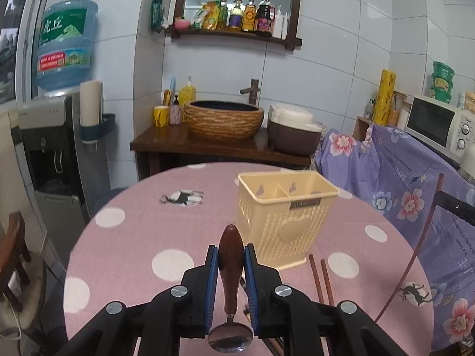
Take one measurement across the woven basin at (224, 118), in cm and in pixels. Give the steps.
Real size ~ 35.6 cm
Edges: (182, 116), (261, 125)
Apparent size = sqrt((261 - 182)**2 + (125 - 116)**2) = 80 px
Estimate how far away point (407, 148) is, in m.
0.761
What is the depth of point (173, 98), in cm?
110.9
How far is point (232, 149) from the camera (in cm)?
84.9
